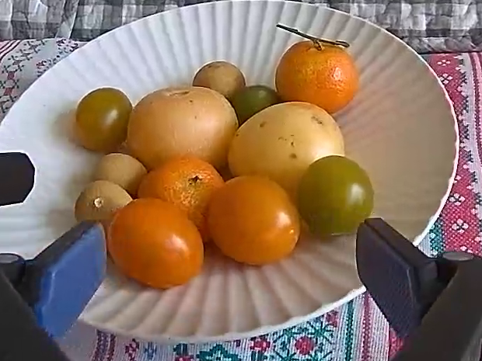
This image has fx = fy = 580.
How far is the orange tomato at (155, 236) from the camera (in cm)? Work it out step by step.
True size ~ 3.3 cm
Edge pixels: (155, 198), (155, 289)
Size in the image = 289 - 198 = 91 px
Depth = focal length * true size / size in the image = 580 * 3.3 / 91 = 21.0 cm
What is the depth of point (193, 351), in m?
0.204
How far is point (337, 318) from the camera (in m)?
0.201
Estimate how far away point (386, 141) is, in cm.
24.8
